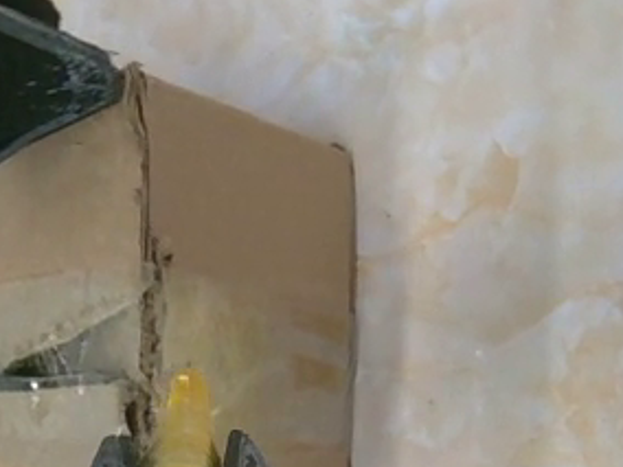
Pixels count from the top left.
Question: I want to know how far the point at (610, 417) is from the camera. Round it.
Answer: 10 inches.

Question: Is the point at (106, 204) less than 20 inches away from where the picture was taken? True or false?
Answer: True.

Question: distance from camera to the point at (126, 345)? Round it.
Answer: 8 inches.

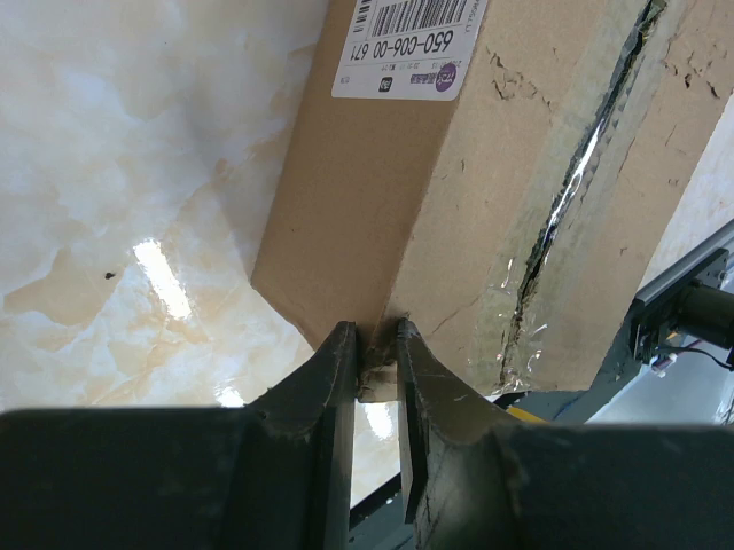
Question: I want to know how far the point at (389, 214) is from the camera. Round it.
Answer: 6 inches.

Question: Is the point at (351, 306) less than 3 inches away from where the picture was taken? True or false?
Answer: False.

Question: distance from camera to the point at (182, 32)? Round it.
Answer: 7 inches.

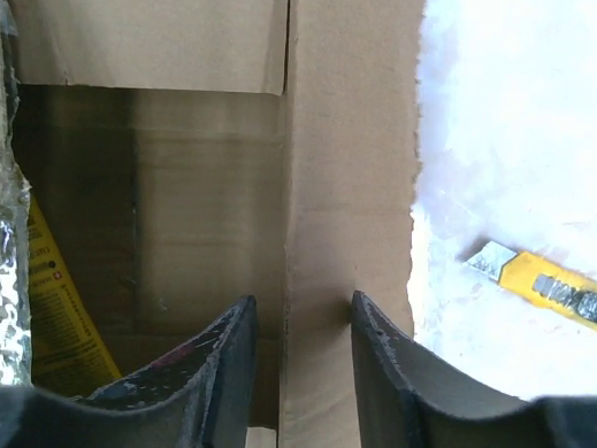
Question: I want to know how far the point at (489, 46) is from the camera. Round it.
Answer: 9 inches.

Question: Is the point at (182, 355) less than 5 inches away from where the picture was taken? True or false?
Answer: True.

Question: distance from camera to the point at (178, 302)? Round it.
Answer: 9 inches.

